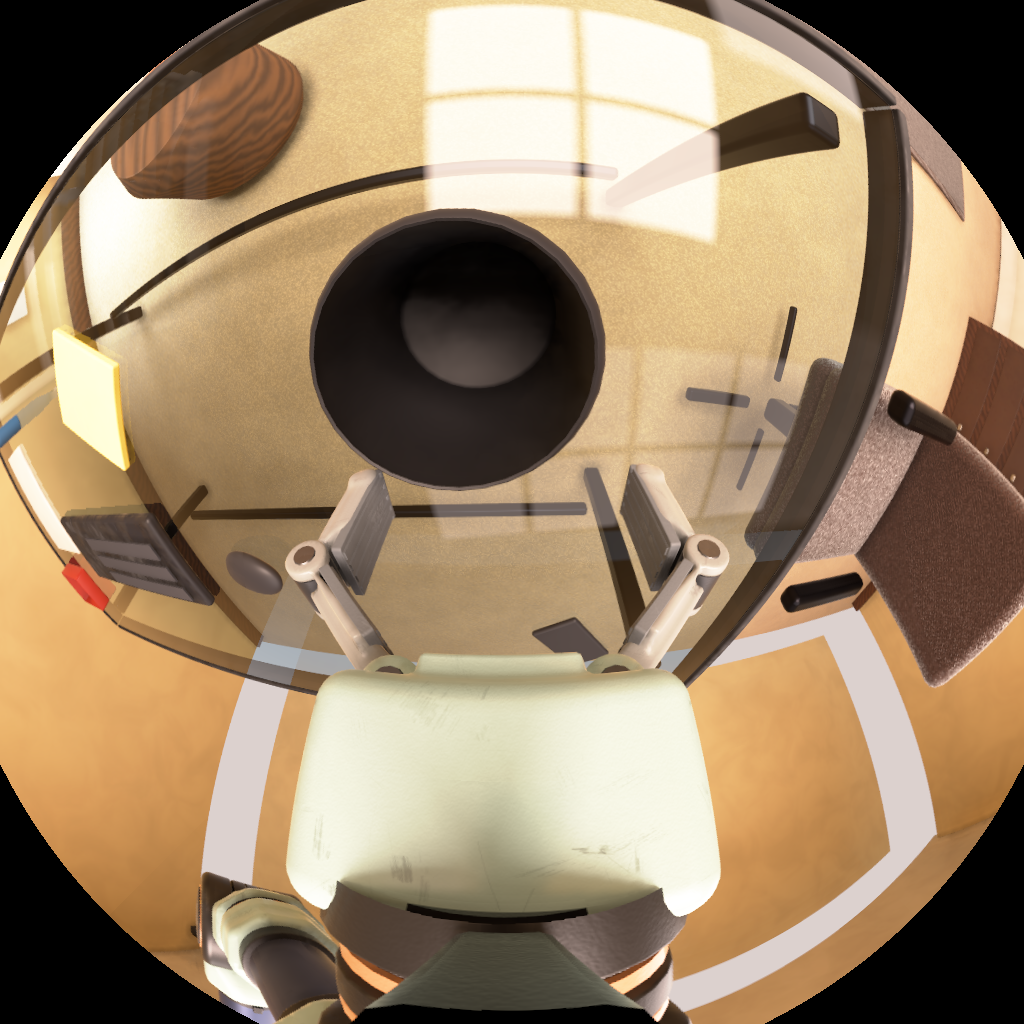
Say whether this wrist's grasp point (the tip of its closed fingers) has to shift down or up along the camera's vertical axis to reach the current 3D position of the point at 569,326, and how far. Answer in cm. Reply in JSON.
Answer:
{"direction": "up", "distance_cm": 7.5}

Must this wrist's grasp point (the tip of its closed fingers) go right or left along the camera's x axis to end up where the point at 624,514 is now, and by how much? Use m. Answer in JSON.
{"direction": "right", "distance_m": 0.048}

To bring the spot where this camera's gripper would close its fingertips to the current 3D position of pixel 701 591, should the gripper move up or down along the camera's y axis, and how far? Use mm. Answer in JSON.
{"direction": "down", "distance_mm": 33}

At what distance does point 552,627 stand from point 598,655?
110 mm

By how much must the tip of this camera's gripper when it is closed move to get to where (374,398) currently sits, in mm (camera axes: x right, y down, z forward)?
(-57, -40, 0)

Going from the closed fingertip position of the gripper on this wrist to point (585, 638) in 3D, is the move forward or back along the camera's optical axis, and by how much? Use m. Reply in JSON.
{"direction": "forward", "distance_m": 0.269}

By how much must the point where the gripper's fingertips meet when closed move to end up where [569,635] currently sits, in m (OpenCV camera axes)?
(0.073, 0.160, 0.262)

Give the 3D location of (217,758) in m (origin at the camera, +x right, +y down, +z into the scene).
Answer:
(-1.898, 1.589, 1.210)

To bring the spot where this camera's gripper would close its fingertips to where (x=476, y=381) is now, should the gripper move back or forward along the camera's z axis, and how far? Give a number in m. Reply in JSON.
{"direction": "forward", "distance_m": 0.069}

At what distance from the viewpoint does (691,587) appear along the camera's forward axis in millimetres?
88

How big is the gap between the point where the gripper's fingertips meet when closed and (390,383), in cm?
8.0

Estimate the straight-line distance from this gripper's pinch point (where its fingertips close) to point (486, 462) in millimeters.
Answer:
13

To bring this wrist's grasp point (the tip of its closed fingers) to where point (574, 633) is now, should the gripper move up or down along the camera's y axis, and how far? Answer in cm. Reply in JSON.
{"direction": "down", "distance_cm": 15.7}

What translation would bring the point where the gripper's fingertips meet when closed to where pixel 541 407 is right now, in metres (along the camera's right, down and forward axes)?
(0.016, -0.038, 0.013)

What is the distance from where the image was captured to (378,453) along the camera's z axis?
122mm

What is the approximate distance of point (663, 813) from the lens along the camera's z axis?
0.109ft

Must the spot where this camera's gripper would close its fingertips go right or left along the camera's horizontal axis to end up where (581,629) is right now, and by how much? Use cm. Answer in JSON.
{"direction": "right", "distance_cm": 8.6}

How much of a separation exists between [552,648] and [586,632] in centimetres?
5.4

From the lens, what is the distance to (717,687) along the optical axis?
2.244 metres

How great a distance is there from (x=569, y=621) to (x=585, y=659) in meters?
0.111
